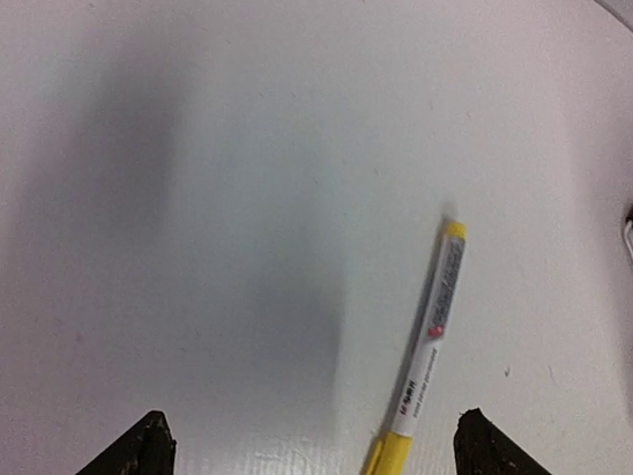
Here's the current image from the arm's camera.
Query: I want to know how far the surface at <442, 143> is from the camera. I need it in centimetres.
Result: approximately 19.6 centimetres
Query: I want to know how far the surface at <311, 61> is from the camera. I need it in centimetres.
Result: approximately 18.4 centimetres
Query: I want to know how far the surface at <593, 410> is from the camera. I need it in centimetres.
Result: approximately 19.6 centimetres
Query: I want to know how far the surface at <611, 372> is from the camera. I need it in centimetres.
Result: approximately 20.6 centimetres
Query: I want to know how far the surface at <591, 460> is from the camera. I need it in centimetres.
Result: approximately 19.1 centimetres
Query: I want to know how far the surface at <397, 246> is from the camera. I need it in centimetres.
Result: approximately 17.7 centimetres
